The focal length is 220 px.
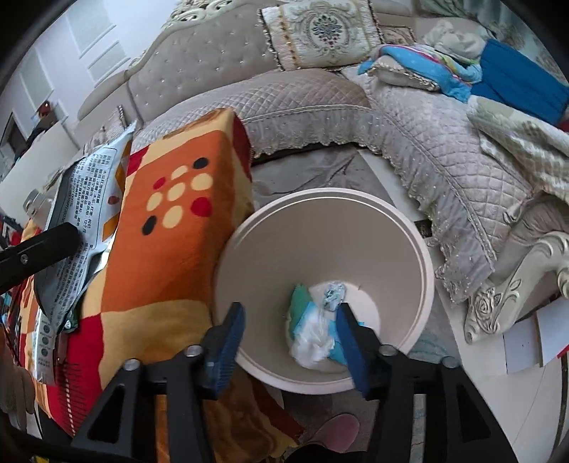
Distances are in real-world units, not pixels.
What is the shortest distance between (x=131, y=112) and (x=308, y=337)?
1.967 metres

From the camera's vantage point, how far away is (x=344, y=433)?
396 mm

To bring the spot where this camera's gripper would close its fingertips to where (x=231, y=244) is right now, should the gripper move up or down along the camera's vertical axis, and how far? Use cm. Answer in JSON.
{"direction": "up", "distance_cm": 4.8}

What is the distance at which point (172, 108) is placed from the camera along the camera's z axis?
1122 millimetres

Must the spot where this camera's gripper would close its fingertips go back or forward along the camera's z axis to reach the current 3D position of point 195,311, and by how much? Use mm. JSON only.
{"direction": "forward", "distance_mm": 49}

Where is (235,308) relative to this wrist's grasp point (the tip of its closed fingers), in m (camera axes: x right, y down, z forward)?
(-0.028, -0.008, -0.019)

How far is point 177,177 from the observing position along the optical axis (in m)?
0.290

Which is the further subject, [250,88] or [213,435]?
[250,88]

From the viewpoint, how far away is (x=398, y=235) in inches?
10.14

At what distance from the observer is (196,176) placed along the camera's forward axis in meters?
0.276

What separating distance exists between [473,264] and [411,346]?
0.390 m

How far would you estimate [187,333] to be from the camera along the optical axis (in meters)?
0.163

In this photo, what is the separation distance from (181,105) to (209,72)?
29.2 centimetres

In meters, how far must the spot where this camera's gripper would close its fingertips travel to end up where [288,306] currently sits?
0.344

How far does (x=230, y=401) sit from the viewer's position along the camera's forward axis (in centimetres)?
17.4

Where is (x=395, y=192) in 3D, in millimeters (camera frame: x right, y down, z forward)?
(452, -250, 806)

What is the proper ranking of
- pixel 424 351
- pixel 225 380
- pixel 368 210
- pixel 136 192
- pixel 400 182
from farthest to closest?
pixel 400 182, pixel 424 351, pixel 136 192, pixel 368 210, pixel 225 380

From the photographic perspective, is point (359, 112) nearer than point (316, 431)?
No

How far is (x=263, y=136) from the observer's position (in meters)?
0.921

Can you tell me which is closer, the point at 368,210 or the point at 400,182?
the point at 368,210

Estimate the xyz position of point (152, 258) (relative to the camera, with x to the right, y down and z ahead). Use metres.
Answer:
(-0.148, 0.005, 0.211)

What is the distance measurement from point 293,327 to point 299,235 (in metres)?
0.189

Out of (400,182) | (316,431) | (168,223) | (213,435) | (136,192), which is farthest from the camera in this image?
(400,182)

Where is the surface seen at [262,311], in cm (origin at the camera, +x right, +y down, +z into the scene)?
(-4.2, 10.2, 37.6)

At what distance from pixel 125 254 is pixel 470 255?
2.180 ft

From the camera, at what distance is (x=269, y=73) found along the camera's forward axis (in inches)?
39.54

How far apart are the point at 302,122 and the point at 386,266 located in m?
0.833
